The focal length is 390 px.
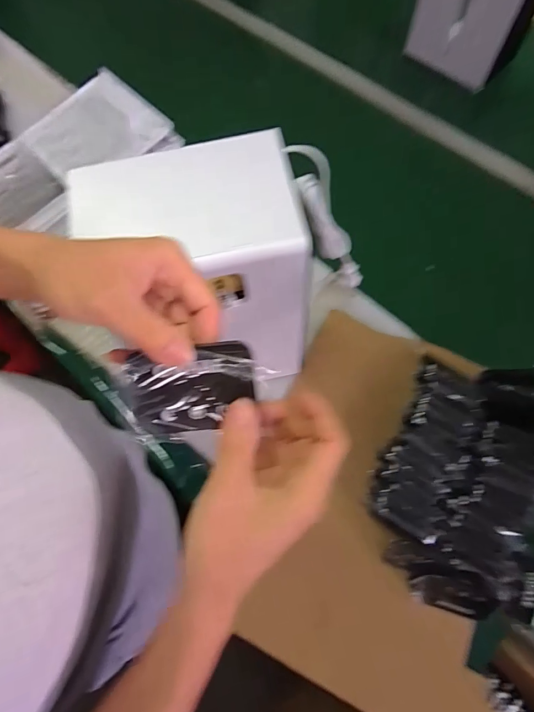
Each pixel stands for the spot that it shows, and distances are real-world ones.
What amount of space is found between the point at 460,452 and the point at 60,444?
19.33 inches

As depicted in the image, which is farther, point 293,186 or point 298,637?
point 298,637

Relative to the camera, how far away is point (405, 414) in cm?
58.3

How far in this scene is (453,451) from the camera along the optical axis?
1.763 ft

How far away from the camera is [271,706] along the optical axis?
2.083 feet

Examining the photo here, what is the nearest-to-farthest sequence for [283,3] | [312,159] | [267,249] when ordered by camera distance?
[267,249] → [312,159] → [283,3]

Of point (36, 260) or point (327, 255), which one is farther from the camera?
point (327, 255)

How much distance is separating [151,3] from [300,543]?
1.508 m

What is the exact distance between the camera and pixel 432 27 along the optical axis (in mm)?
940

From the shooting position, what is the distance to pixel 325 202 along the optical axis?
1.490 ft

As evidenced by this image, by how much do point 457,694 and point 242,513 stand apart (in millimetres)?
478

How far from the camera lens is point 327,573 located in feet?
1.805

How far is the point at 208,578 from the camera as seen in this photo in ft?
0.765

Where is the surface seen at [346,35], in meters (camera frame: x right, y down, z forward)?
(0.226, -0.910, 1.126)

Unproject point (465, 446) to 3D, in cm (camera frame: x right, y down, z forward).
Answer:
(27.2, 12.4, 53.7)

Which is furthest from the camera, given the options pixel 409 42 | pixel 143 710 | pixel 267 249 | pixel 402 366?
pixel 409 42

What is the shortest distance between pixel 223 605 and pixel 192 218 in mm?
379

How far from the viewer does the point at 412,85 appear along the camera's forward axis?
98.4 centimetres

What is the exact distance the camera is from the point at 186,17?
44.89 inches

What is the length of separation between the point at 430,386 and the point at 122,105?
26.51 inches

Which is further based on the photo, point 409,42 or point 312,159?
point 409,42

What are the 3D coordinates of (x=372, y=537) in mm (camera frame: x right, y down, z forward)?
(152, 263, 562)

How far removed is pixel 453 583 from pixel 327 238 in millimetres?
461
